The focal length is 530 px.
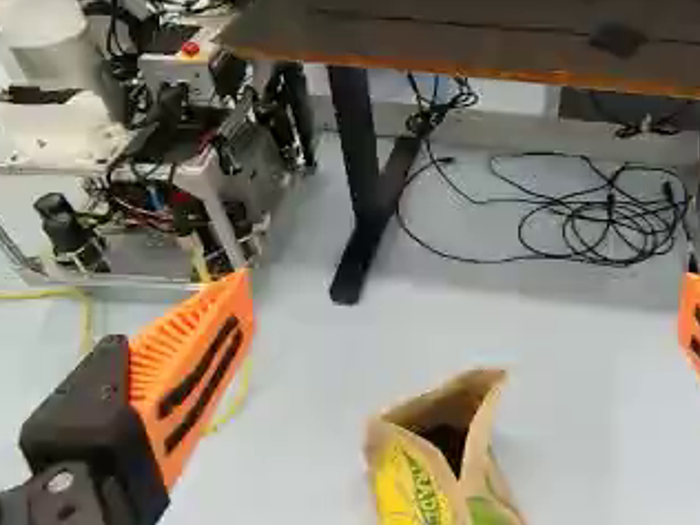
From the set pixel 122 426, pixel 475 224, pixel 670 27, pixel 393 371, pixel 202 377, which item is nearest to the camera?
pixel 122 426

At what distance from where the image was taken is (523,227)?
4.263 feet

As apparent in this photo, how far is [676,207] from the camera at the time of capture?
124.8 cm

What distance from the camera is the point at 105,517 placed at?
0.120 metres

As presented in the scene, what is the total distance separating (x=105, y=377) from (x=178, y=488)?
1.000 m

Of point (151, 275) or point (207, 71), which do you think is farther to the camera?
point (151, 275)

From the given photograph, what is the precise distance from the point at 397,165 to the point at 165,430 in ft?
4.599

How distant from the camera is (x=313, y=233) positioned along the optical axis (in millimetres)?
1401

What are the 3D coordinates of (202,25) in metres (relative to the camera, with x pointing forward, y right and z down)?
(1.071, -0.289, -0.469)

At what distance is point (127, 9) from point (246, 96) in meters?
0.248

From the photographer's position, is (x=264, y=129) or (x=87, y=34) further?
(x=264, y=129)

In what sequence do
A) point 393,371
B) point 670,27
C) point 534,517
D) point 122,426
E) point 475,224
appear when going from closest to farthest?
point 122,426 < point 670,27 < point 534,517 < point 393,371 < point 475,224

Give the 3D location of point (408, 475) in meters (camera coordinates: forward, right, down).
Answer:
(0.765, 0.084, 0.282)

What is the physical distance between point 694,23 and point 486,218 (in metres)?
0.727

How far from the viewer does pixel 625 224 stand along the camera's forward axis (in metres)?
1.246

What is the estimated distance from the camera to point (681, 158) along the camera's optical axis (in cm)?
131.9

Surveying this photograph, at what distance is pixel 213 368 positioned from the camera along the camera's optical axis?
16.8cm

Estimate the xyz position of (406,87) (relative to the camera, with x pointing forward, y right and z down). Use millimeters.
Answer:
(1511, 160, -513)

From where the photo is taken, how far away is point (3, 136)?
1.017 meters

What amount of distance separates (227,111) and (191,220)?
0.225 meters

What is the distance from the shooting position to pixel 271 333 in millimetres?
1228

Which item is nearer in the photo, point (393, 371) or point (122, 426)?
point (122, 426)

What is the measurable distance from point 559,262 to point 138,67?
972 mm
